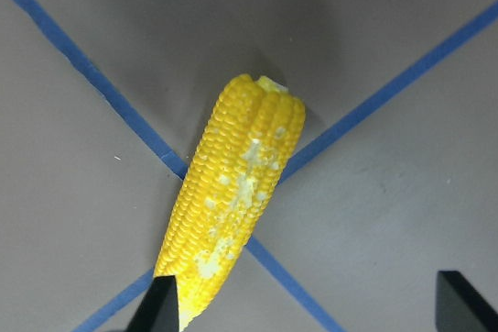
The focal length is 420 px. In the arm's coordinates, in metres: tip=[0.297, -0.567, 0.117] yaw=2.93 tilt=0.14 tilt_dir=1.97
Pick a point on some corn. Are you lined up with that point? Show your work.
Corn: pixel (254, 126)
Spot straight below the gripper: (279, 192)
Gap right in the image: about -0.014 m
Gap up in the image: about 0.044 m
Image right, in the arm's axes = (cos(yaw), sin(yaw)) = (cos(2.93), sin(2.93)) = (-0.978, 0.210)
Image up, in the arm's axes = (-sin(yaw), cos(yaw)) = (-0.210, -0.978)
Move = gap right * image right + gap up * image up = -0.014 * (-0.978, 0.210) + 0.044 * (-0.210, -0.978) = (0.004, -0.046) m
New position = tip + move = (0.297, -0.567) + (0.004, -0.046) = (0.301, -0.613) m
Length of the move = sqrt(0.004^2 + (-0.046)^2) = 0.046 m
Lined up (within 0.02 m)? 0.046 >= 0.02, so no
